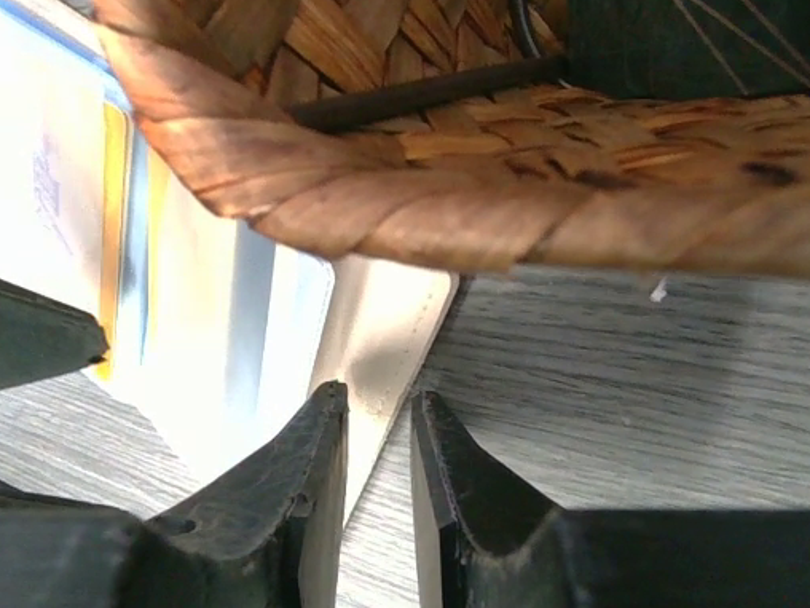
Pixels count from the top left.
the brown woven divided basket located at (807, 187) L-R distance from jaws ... 0.022 m right.
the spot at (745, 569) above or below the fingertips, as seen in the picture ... Below.
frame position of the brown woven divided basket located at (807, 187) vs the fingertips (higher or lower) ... Higher.
